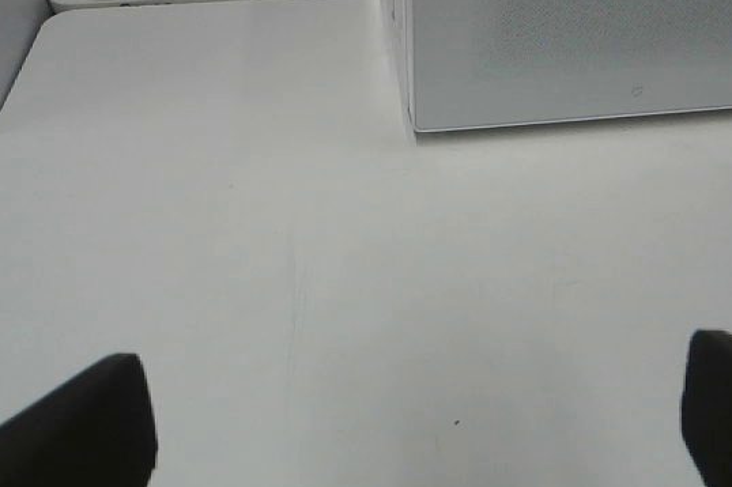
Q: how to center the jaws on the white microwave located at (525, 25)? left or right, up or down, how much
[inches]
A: Right by 3.1 inches and up by 1.5 inches
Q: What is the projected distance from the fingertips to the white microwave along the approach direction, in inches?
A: 15.1 inches
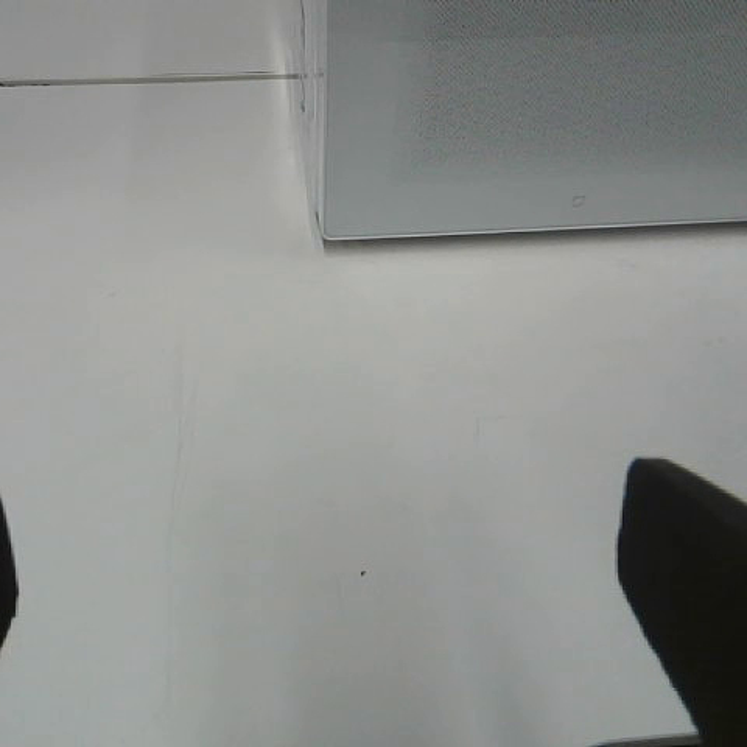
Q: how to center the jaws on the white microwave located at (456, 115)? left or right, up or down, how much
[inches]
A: Right by 3.5 inches and up by 1.3 inches
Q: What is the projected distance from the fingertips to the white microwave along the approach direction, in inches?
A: 15.0 inches
